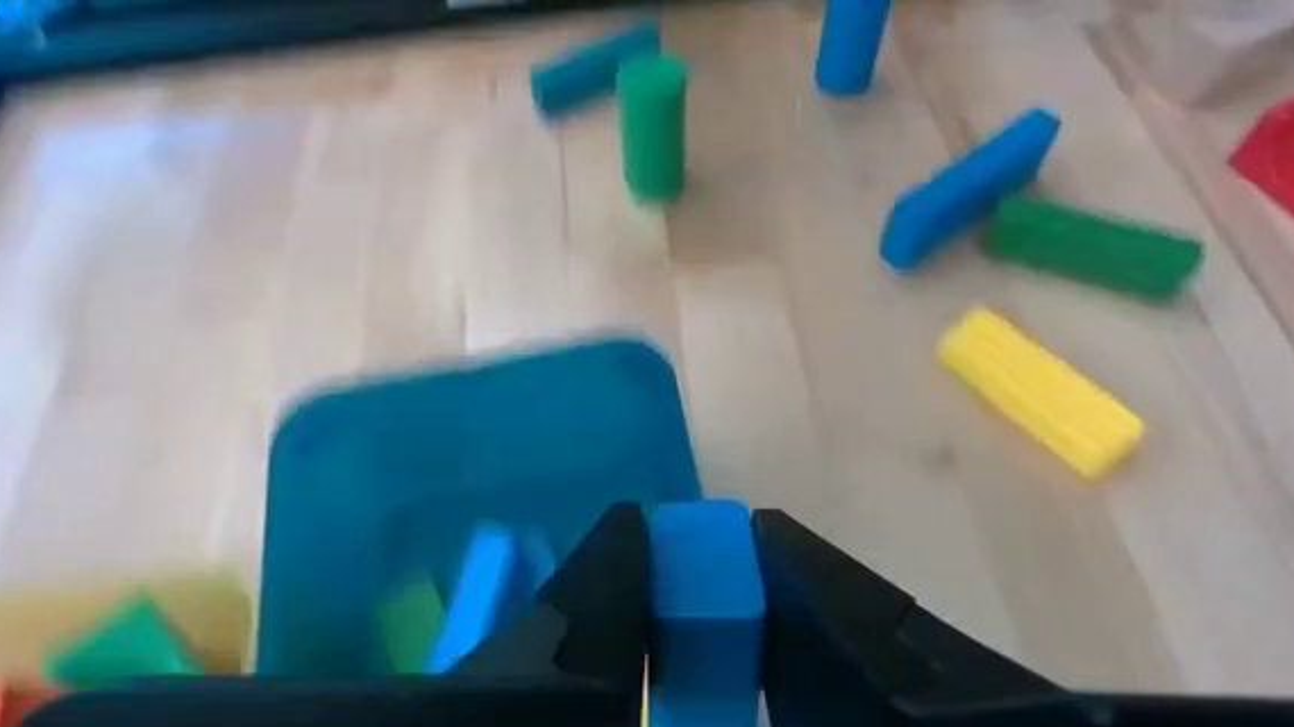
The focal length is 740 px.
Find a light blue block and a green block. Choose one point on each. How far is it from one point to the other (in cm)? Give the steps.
Light blue block: pixel (707, 589), depth: about 8.7 cm
Green block: pixel (1115, 253), depth: about 28.7 cm
Offset in the image plane: about 20.6 cm
Depth offset = 28.7 - 8.7 = 20.0 cm
Total distance = sqrt(offset in the image plane^2 + depth offset^2) = sqrt(20.6^2 + 20.0^2) = 28.7 cm
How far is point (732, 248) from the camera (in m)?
0.333
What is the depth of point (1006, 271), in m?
0.313
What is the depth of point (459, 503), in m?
0.277
